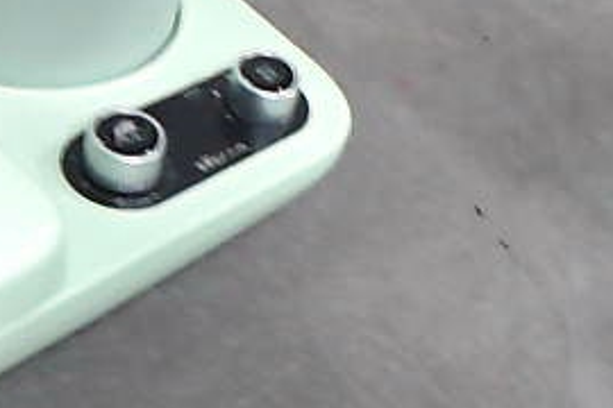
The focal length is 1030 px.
camera range to the knob at x=123, y=146 (centimeters):
45
the knob at x=123, y=146 width across (centimeters):
3
